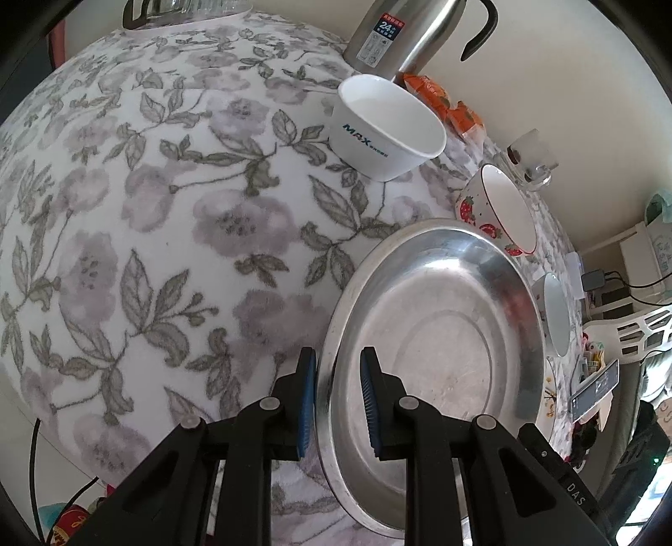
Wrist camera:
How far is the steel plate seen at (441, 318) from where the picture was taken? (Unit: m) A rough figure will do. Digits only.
0.18
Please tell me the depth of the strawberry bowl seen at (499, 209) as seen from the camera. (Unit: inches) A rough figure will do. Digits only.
11
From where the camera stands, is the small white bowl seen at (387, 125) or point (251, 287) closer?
point (251, 287)
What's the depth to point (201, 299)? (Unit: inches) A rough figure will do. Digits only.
6
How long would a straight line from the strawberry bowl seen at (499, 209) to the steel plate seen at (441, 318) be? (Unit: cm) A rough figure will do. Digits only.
21
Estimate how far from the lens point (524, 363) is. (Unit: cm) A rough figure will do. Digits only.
19
